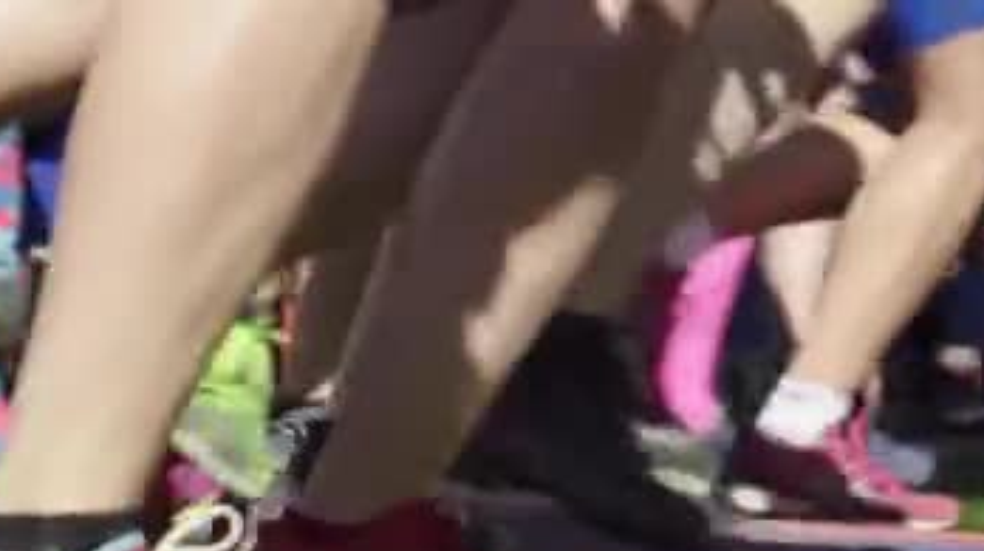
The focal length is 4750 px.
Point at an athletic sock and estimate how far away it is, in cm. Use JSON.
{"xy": [32, 546], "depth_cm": 238.4}
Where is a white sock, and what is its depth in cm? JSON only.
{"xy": [801, 413], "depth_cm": 454.2}
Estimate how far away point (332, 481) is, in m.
2.894
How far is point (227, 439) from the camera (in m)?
3.516
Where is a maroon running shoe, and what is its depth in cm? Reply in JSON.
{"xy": [829, 484], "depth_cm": 474.4}
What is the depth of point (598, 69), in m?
2.934
